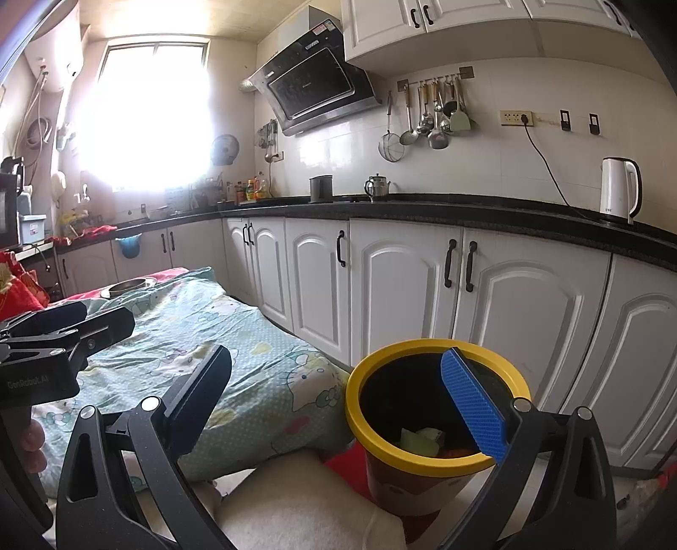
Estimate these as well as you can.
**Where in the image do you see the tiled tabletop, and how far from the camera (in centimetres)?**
I don't see any tiled tabletop in this image.

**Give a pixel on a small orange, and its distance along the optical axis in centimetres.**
No small orange in view, so I can't say.

**Point to the yellow-rimmed bin, then give the depth in centimetres.**
(354,398), 32 centimetres

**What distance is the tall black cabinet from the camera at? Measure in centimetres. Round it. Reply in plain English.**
I can't find the tall black cabinet in this picture.

